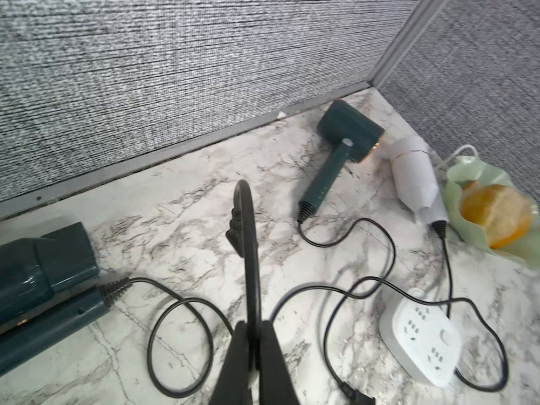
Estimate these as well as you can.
If your eyes travel down the frame, which of the white power strip or the dark teal blow dryer is the final one they meet?
a) the dark teal blow dryer
b) the white power strip
b) the white power strip

If this photo were flipped left to right, which half would the white power strip appear in, left or right?
a) left
b) right
a) left

Which side of the image centre is crowded by the white power strip, left or right?
a) left
b) right
b) right

If the goal is to get the dark teal blow dryer farther from the photo's vertical midline, should I tap its right or left side?
a) right
b) left
b) left

